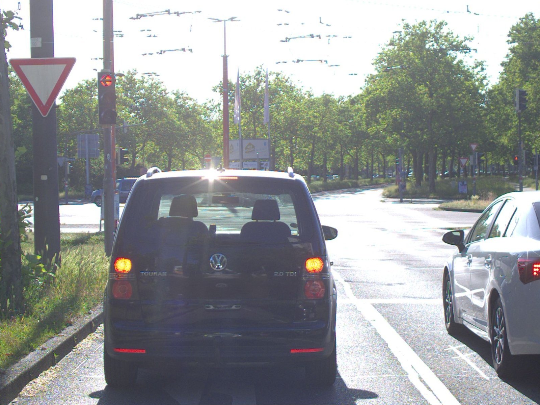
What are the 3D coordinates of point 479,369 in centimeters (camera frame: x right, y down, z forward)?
(174, 138, 966)

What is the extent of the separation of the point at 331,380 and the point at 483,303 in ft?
7.32

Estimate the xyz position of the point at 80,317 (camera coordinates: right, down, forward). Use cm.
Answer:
(-192, 115, 1167)

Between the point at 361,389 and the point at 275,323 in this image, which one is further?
the point at 361,389

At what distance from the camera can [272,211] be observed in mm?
8486

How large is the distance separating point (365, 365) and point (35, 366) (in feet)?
9.16

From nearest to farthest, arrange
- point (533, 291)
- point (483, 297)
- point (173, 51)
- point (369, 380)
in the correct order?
point (533, 291), point (369, 380), point (483, 297), point (173, 51)

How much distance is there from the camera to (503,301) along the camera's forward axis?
9.43 meters

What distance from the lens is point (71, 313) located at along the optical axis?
1210cm

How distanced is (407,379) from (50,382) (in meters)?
2.73

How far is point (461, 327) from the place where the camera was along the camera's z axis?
1155 cm

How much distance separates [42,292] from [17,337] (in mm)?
2084

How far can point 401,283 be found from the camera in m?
18.1

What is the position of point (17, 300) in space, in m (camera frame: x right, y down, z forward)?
(-2.62, 1.02, 11.99)

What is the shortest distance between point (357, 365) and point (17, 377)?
9.81ft

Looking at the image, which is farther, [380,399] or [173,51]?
[173,51]

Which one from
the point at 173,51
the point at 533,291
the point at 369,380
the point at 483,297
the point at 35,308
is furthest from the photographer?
the point at 173,51

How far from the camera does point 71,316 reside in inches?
466

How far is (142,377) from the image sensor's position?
339 inches

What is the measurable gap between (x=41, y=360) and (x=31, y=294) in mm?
3157

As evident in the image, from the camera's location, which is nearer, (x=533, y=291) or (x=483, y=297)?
(x=533, y=291)

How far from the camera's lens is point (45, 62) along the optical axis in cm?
1444

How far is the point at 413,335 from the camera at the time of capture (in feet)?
38.3
